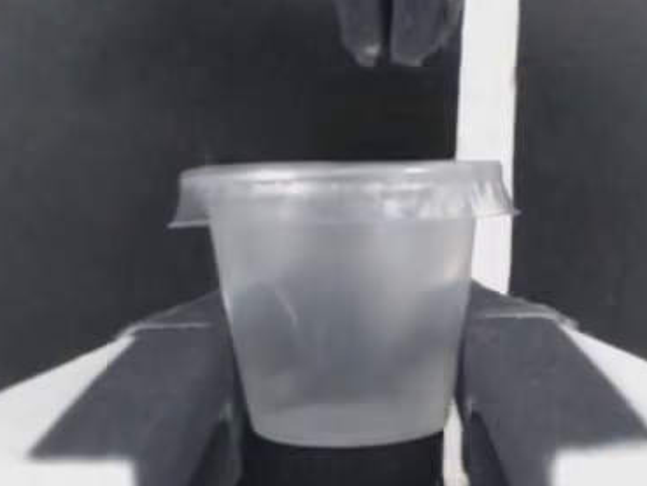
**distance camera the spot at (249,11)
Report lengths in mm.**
The depth is 188 mm.

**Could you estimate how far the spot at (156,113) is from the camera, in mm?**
That's 182 mm.

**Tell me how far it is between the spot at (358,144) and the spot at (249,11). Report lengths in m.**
Close to 0.030 m.

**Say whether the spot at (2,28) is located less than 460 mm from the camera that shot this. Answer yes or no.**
yes

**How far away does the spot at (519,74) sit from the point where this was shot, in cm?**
It's roughly 18.4 cm from the lens.

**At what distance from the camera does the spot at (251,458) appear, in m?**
About 0.165 m.

